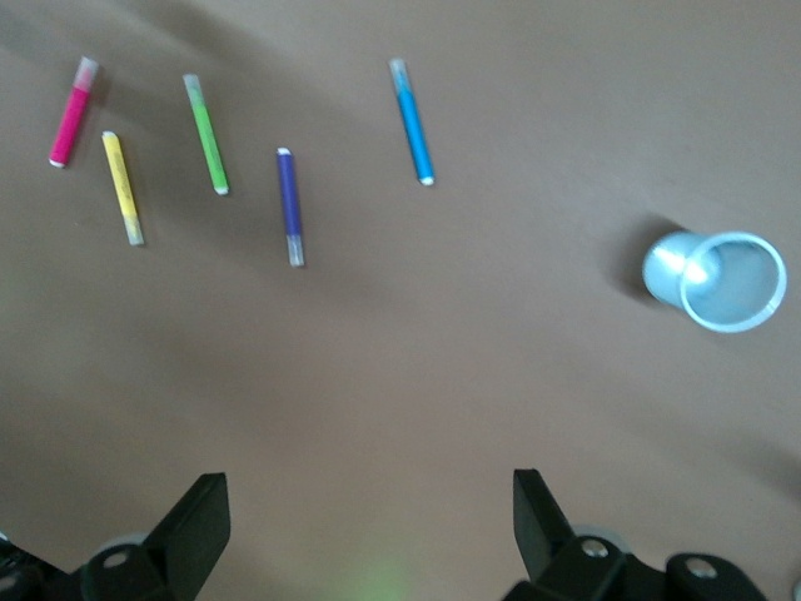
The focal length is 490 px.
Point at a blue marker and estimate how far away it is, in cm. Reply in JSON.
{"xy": [412, 122], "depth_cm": 51.8}
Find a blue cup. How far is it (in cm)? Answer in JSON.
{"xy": [720, 279], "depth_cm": 51.0}
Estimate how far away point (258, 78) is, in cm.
53.6
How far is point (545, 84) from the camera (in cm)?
50.4
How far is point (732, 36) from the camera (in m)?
0.473
